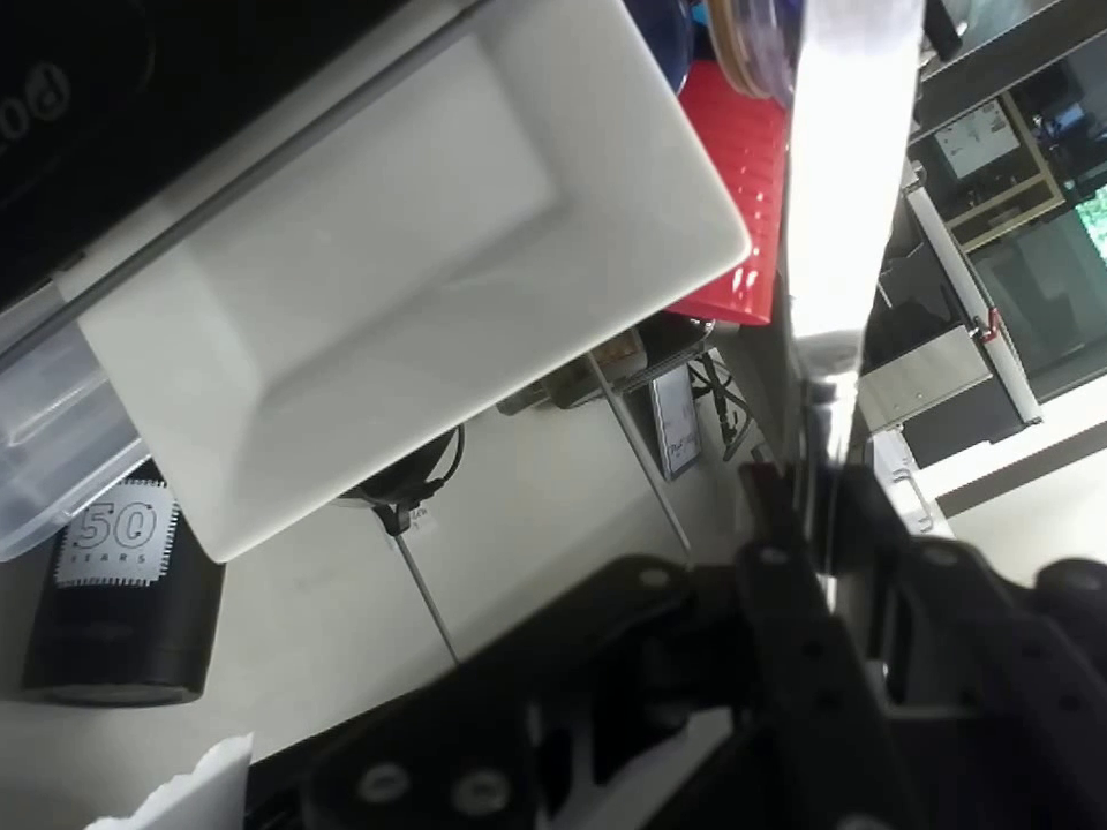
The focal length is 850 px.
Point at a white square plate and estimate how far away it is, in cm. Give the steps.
Position in the image: (505, 214)
Endpoints: (330, 135), (488, 405)
Apparent span = √((488 - 330)² + (405 - 135)²) = 313 px
Actual span ≈ 8.4 cm
Distance = focal length · actual span / apparent span = 850 · 8.4 / 313 = 22.8 cm
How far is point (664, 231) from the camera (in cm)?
20.8
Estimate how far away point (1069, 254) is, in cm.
478.3
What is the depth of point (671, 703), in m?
0.123
